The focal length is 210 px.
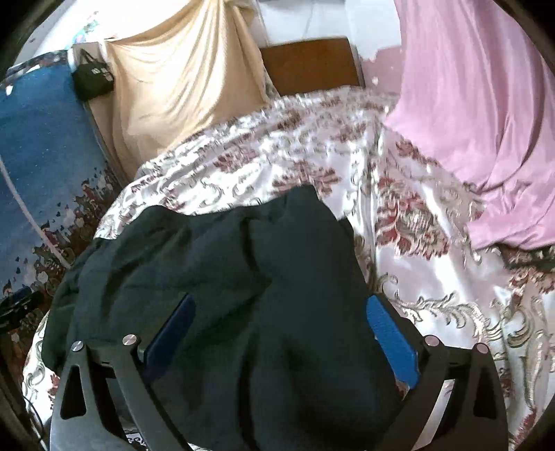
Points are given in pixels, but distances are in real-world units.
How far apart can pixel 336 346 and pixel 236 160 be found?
62.2cm

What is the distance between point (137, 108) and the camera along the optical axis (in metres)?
1.021

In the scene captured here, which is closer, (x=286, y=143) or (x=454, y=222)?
(x=454, y=222)

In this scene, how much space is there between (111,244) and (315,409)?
29.3 cm

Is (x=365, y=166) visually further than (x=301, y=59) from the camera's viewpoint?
No

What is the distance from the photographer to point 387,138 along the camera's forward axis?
0.472 m

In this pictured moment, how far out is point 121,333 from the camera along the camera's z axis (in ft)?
0.467

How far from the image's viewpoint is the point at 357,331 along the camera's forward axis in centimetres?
12.6

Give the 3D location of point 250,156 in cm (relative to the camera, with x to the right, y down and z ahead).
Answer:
(-8.8, -24.7, 63.4)

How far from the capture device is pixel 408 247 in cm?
23.9

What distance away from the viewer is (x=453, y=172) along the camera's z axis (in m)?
0.337

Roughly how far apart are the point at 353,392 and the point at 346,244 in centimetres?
12.5

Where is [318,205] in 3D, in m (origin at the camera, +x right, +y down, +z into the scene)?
(0.045, -0.033, 0.235)

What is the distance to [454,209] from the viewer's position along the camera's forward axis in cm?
26.6

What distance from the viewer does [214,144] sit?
809mm

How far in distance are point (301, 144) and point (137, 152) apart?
114.4 centimetres

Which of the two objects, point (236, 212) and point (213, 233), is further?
point (236, 212)
